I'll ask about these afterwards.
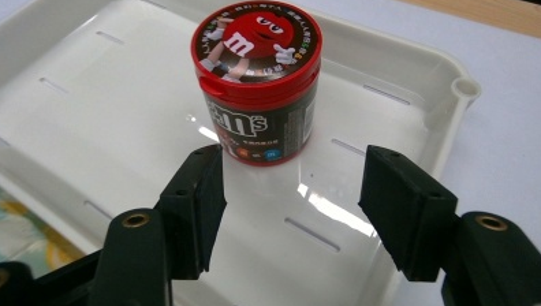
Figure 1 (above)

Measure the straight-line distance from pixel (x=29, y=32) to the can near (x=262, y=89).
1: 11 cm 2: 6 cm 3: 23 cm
3

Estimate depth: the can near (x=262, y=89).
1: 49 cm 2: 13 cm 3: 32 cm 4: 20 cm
2

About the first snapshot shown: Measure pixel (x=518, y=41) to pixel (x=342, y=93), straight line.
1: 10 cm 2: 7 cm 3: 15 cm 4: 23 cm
3

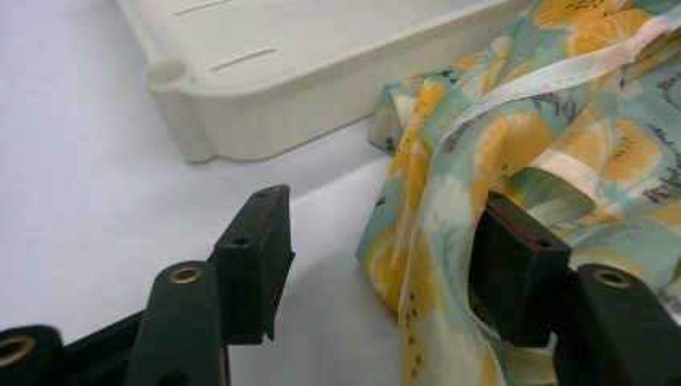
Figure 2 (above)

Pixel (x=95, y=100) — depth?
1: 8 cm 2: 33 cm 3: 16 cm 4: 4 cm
3

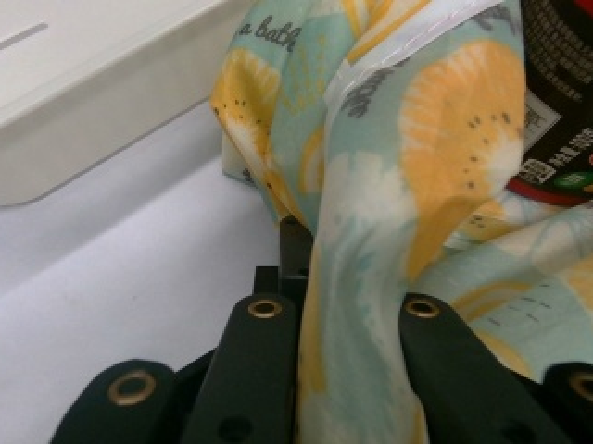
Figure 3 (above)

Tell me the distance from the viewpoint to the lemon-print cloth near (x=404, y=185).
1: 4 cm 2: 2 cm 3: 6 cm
3

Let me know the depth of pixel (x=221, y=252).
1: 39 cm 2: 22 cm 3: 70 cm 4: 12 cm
4

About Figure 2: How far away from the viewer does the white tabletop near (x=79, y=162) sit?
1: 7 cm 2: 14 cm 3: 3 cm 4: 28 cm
2

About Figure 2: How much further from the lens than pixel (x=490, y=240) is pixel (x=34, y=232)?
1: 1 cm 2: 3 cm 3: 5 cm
3

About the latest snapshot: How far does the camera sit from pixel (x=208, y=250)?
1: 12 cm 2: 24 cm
1

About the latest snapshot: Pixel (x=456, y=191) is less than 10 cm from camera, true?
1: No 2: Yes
2

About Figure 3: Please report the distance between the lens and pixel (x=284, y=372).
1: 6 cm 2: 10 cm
1

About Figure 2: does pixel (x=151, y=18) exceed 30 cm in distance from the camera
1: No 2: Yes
1

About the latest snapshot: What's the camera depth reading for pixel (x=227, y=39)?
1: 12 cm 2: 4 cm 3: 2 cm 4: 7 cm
1

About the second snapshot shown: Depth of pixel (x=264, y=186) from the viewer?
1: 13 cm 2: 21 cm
1

